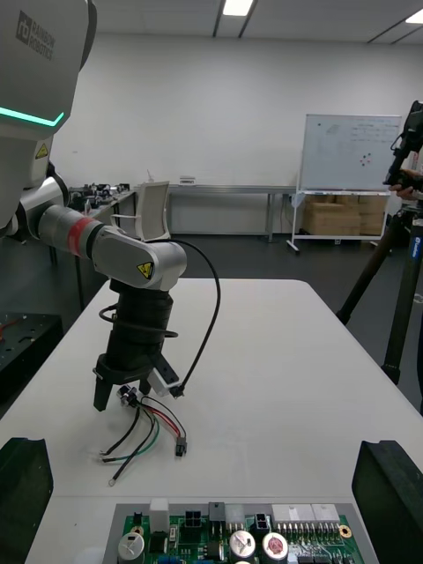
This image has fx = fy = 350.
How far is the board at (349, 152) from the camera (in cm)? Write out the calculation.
Physical size ≈ 90.2 cm
Opposite edges: (349, 190), (350, 116)
Size in pixels = √((350 − 349)² + (190 − 116)²) = 74 px
Distance = focal length × physical size / size in pixels = 350 × 90.2 / 74 = 426.6 cm
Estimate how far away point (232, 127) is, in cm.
477.7
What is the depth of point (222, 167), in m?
4.92
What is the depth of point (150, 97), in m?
4.66
